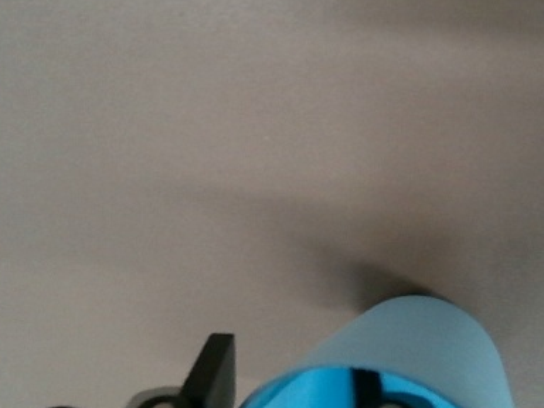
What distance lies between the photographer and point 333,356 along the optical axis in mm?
149

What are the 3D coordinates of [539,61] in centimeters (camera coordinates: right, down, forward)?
(7.9, -4.2, 15.3)

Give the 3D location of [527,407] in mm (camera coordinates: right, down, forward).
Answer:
(97, 77, 202)

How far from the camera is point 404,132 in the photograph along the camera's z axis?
0.173m

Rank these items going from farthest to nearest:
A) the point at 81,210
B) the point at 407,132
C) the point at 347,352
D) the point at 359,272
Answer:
1. the point at 81,210
2. the point at 359,272
3. the point at 407,132
4. the point at 347,352

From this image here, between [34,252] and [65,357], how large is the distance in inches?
2.11

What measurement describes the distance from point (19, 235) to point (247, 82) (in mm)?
124

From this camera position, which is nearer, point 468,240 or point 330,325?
point 468,240

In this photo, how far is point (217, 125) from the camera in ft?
0.629

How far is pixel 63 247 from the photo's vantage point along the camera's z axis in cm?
23.4

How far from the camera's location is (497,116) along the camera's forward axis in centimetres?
16.3

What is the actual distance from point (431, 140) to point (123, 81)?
0.108 m

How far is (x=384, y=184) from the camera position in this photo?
0.183m

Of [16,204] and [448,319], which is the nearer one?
[448,319]

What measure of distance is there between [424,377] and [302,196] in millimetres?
80

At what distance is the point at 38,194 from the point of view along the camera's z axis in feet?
0.744

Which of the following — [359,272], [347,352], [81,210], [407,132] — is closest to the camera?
[347,352]

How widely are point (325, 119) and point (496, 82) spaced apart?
0.180 feet

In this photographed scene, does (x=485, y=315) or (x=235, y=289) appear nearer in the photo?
(x=485, y=315)

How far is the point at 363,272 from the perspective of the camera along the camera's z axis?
0.199 m

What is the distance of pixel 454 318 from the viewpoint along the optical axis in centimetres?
18.0

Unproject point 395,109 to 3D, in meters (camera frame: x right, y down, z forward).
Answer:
(0.040, -0.030, 0.171)

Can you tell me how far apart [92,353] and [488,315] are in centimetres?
17.0
